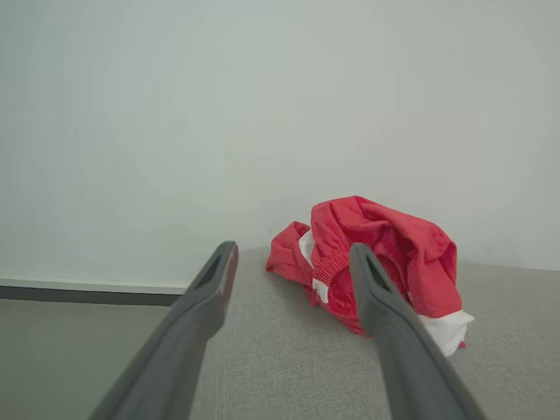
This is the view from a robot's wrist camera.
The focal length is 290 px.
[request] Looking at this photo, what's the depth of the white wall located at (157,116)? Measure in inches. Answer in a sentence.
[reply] The camera is separated from the white wall located at (157,116) by 23.6 inches.
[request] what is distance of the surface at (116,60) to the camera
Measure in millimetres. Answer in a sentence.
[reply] From the viewpoint of this photo, the surface at (116,60) is 551 millimetres away.
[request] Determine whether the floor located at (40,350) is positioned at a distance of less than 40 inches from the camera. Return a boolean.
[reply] True
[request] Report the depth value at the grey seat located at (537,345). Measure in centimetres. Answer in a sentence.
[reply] The range from the camera to the grey seat located at (537,345) is 32.7 centimetres.
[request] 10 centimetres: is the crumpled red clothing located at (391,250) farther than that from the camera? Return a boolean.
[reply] True
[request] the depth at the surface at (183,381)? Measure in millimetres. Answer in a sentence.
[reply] Seen from the camera, the surface at (183,381) lies at a depth of 63 millimetres.
